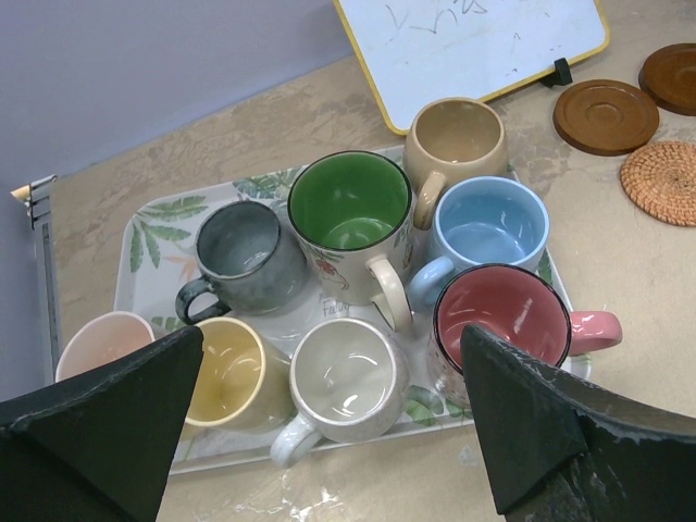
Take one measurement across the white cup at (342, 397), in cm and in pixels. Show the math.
Actual size ~ 8.5 cm
Opposite edges: (290, 385), (400, 412)
Size in pixels = sqrt((400 - 290)**2 + (412 - 385)**2) = 113 px
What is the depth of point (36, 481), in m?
0.071
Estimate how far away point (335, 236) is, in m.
0.437
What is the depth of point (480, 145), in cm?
42.9
